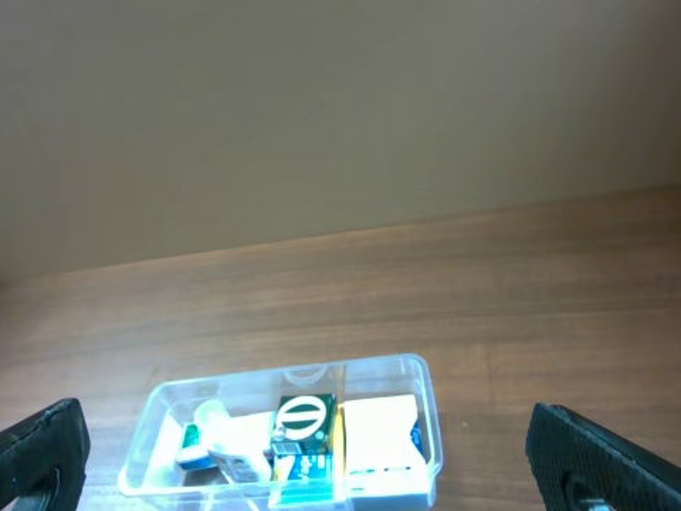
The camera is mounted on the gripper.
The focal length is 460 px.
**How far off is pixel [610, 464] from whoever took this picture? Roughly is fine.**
~8 centimeters

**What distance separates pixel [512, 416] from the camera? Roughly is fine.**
~52 centimeters

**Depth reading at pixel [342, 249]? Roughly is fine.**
~82 centimeters

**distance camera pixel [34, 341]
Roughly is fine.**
~81 centimeters

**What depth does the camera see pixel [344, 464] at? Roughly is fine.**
~47 centimeters

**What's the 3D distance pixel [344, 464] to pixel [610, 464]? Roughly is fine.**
~44 centimeters

